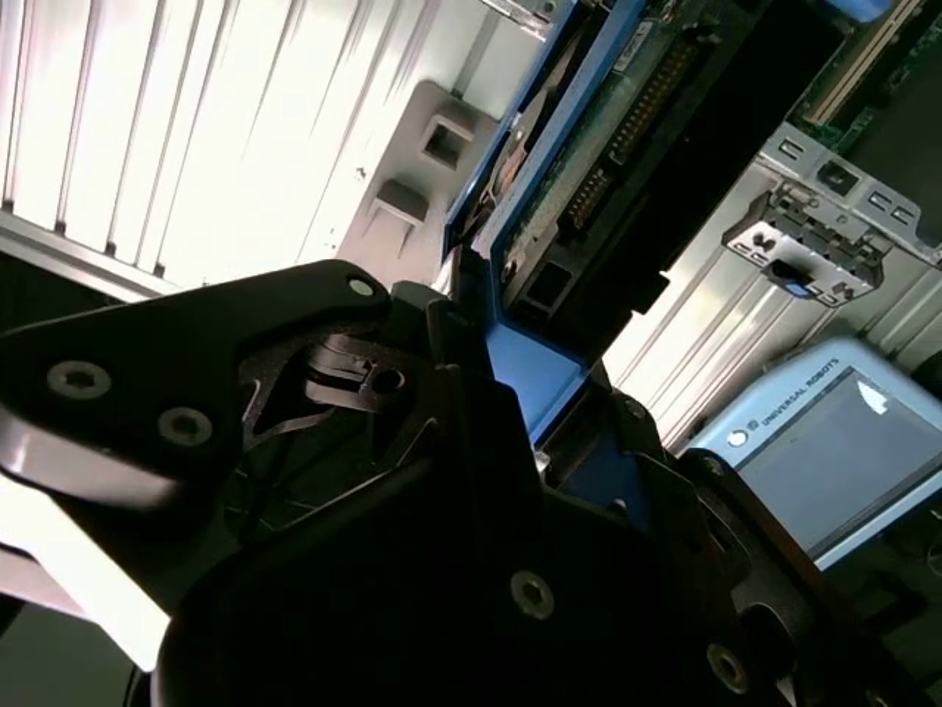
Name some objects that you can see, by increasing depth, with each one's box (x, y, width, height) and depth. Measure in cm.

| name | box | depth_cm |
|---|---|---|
| gray plastic part | [723, 194, 160, 114] | 33.0 |
| green circuit board | [792, 0, 150, 155] | 39.9 |
| gray plastic part | [337, 81, 159, 206] | 45.2 |

